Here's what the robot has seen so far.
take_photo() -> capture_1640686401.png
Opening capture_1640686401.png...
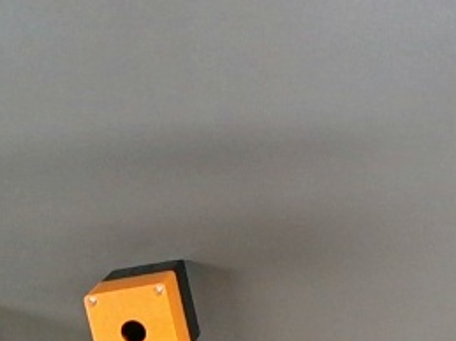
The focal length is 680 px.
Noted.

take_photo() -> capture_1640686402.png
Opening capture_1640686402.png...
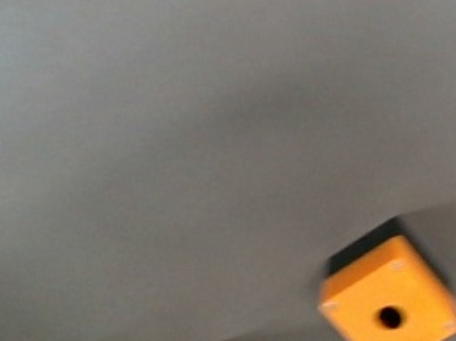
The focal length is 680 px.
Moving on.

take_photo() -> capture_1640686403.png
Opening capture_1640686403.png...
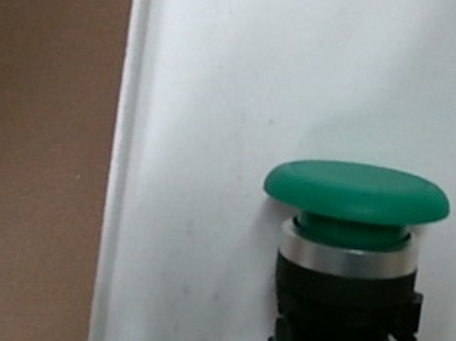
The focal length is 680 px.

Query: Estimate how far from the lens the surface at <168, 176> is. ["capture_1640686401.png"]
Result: 649 mm
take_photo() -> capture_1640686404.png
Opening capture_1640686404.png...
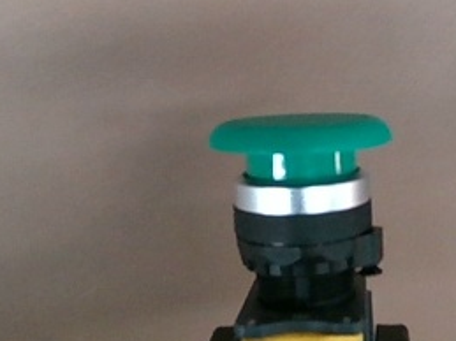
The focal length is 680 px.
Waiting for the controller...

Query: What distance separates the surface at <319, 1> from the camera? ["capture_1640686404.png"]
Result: 256 mm
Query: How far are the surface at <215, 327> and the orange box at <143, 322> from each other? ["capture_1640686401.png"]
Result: 88 mm
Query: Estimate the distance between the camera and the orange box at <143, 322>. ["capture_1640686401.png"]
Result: 611 mm
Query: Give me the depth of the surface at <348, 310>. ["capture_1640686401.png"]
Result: 644 mm
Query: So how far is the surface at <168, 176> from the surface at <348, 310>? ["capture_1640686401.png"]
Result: 209 mm
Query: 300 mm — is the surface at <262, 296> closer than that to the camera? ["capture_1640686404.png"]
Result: yes
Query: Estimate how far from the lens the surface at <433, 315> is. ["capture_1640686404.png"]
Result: 284 mm
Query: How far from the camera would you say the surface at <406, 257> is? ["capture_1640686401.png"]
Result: 622 mm
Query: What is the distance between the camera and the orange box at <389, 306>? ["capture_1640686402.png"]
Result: 510 mm
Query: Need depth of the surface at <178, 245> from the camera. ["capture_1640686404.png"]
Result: 293 mm
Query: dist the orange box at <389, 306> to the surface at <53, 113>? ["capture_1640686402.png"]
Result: 295 mm
